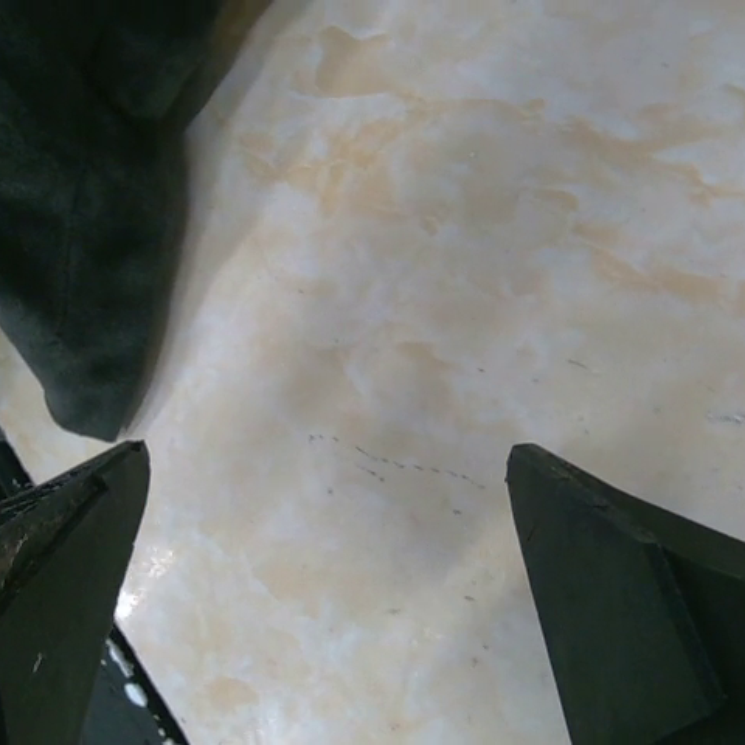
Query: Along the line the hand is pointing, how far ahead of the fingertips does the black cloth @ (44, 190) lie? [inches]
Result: The black cloth @ (44, 190): 4.5 in.
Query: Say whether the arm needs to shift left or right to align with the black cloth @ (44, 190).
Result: Left, judging by the image.
